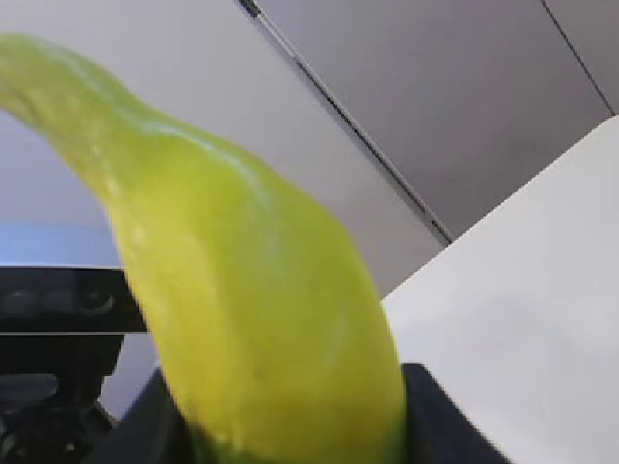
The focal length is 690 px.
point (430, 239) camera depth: 139 centimeters
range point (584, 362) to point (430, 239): 84 centimeters
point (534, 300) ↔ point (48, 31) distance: 88 centimeters
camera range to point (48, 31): 112 centimeters
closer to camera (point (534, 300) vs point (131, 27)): Point (534, 300)
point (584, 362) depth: 56 centimeters
